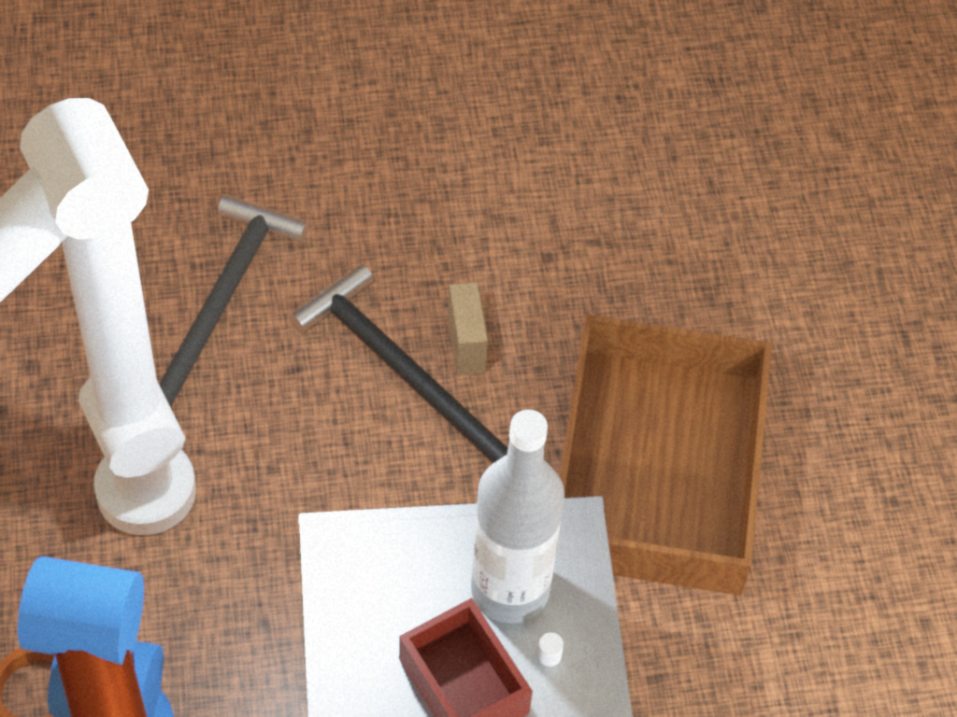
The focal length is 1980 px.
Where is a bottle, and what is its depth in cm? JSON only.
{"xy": [517, 527], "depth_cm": 172.5}
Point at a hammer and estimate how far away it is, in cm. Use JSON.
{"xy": [393, 356], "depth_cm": 231.3}
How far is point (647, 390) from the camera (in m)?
2.33
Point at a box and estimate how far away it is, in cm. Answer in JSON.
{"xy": [467, 329], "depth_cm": 228.3}
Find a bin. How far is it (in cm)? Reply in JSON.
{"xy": [670, 448], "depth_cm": 228.4}
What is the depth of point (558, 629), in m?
1.88
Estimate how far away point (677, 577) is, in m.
2.17
